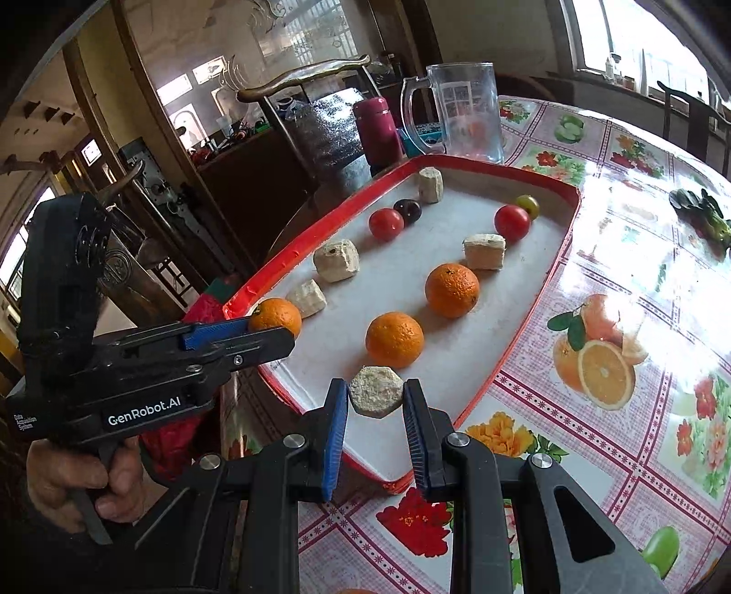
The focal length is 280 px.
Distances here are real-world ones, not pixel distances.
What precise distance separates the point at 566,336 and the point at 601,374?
0.036 meters

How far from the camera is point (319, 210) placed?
0.422 meters

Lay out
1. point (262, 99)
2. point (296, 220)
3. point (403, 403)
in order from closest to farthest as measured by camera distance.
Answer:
1. point (403, 403)
2. point (296, 220)
3. point (262, 99)

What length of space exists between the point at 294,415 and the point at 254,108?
136.3 cm

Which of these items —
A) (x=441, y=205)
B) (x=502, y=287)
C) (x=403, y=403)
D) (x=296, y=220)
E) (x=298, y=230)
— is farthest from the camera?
(x=296, y=220)

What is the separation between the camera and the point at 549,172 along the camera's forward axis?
0.281m

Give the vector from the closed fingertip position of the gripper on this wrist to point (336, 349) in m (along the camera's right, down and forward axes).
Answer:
(-0.026, -0.012, 0.068)

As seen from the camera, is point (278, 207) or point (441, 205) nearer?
point (441, 205)

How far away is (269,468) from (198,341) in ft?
0.409

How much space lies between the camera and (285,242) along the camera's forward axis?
0.385m

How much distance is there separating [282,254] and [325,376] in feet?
0.414

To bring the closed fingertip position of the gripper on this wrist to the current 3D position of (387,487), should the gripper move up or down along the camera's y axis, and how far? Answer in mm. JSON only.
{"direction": "down", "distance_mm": 38}

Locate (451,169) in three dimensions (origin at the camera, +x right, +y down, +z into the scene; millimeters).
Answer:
(96, -177, 301)

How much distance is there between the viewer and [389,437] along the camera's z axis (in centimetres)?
14.8

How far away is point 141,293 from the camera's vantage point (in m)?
0.528

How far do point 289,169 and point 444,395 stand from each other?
1.112 metres

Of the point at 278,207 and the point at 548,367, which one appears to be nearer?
the point at 548,367

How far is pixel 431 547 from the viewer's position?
10.3cm

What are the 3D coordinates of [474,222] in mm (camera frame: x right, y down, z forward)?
(97, -87, 246)

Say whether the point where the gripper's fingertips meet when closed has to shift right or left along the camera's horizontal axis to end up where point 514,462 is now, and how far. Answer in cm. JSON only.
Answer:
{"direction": "right", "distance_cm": 4.3}

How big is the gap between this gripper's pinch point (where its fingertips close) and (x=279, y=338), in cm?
6.3

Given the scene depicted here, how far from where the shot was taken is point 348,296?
0.227m

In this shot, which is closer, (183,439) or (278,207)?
(183,439)

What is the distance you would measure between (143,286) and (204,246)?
55.4 centimetres

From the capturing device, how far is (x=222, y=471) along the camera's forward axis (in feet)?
0.202

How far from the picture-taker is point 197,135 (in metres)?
3.320

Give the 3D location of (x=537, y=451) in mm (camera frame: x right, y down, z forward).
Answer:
(88, 73, 119)
